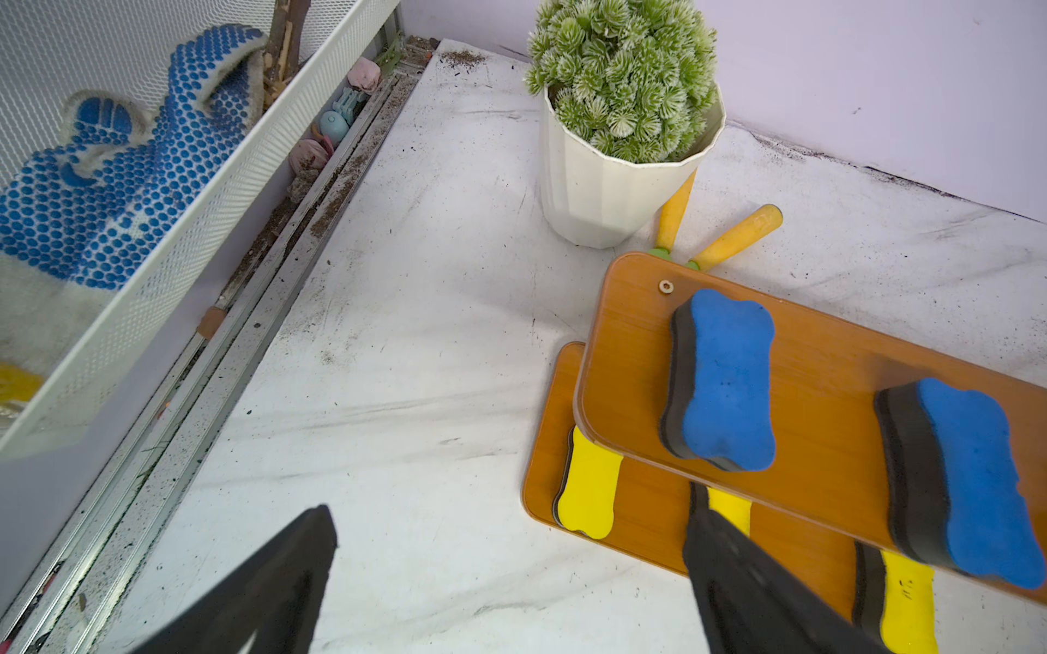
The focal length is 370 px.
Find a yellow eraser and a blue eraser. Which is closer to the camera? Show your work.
Yellow eraser: at (583, 507), depth ≈ 25.4 cm
Blue eraser: at (717, 407), depth ≈ 14.7 cm
Depths: 14.7 < 25.4
Closer to the camera: blue eraser
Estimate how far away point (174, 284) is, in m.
0.15
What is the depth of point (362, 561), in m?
0.26
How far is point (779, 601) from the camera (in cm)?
6.6
